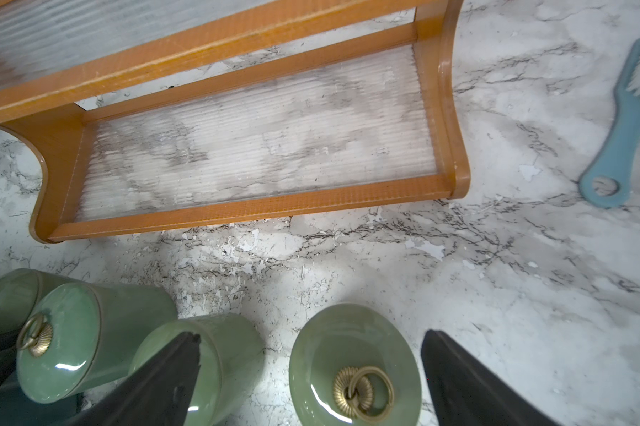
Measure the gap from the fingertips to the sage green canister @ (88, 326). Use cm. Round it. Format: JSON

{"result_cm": 17}

